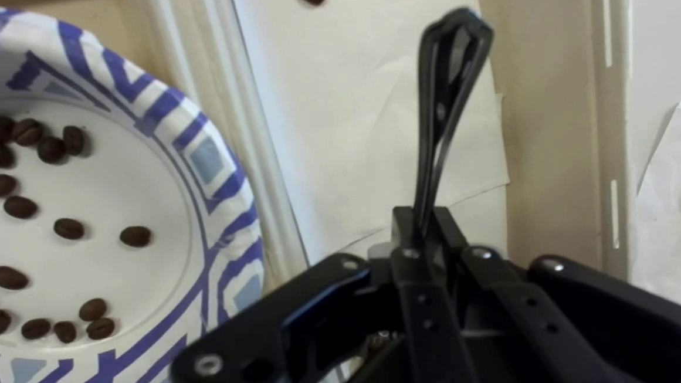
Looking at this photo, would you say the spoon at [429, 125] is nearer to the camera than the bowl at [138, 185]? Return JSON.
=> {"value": true}
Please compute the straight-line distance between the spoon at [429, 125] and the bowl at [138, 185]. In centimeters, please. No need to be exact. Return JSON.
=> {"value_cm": 11}
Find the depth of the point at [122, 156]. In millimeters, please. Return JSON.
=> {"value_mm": 162}
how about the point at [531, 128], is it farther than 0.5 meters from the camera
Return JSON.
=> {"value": false}
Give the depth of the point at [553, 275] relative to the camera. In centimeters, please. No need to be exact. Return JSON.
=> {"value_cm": 12}
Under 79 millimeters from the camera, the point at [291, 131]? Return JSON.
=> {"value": false}
